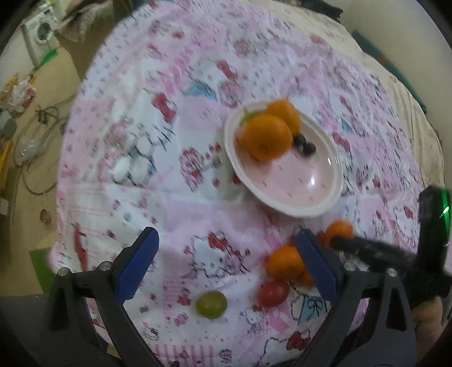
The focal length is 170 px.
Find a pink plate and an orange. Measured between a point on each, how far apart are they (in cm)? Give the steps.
Pink plate: pixel (294, 184), depth: about 23.8 cm
Orange: pixel (265, 138), depth: about 19.6 cm
Offset across the image: about 7.5 cm
Depth offset = 23.8 - 19.6 = 4.2 cm
Total distance = sqrt(offset across the image^2 + depth offset^2) = sqrt(7.5^2 + 4.2^2) = 8.6 cm
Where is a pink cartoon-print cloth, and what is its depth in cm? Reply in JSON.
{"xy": [143, 157], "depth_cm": 17.3}
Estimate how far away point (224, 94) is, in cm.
25.8
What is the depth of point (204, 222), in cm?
18.7
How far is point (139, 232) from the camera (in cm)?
15.2
